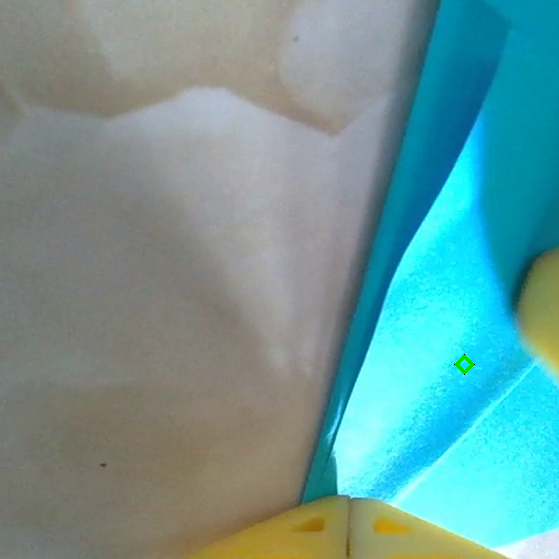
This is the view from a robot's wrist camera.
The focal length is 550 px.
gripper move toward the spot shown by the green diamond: right: 0.020 m / up: 0.024 m / forward: 0.014 m
